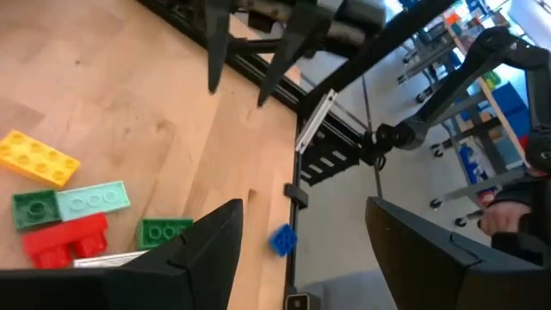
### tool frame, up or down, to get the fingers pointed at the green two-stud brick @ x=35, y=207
You'd move down.

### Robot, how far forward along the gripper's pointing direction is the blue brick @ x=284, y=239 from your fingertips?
27.1 centimetres.

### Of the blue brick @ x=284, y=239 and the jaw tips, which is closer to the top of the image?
The jaw tips are closer to the top edge than the blue brick @ x=284, y=239.

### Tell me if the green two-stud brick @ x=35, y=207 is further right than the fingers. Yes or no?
no

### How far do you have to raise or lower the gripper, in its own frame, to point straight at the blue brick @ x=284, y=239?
It's 21.4 centimetres down.

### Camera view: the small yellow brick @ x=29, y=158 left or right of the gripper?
Going by the photo, left.

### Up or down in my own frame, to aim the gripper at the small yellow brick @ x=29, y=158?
You'd move down.

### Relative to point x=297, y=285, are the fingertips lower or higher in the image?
The fingertips are higher in the image.

